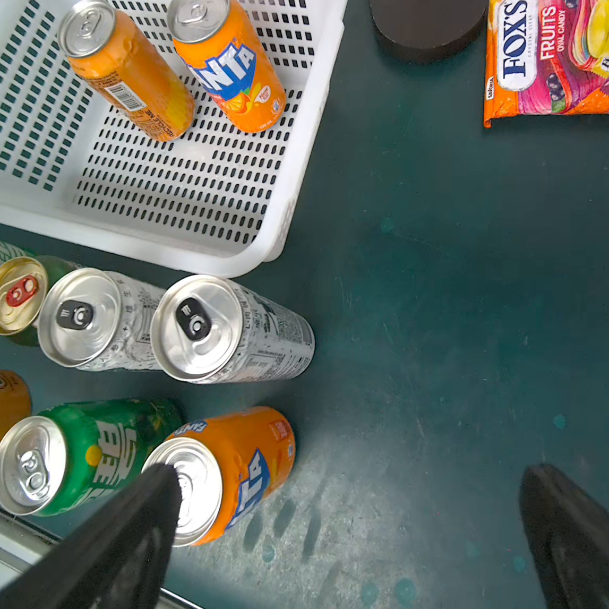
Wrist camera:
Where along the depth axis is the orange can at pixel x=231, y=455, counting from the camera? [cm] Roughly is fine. Around 22 cm.
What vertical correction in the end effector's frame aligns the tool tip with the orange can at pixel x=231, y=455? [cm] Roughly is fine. Down 10 cm.
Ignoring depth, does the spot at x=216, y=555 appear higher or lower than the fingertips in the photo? Lower.
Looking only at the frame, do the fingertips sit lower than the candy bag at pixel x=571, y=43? Yes.
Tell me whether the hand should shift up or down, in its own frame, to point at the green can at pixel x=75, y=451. Down.
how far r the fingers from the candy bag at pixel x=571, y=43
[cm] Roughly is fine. Around 40 cm.
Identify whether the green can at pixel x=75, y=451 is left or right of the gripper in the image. Left.
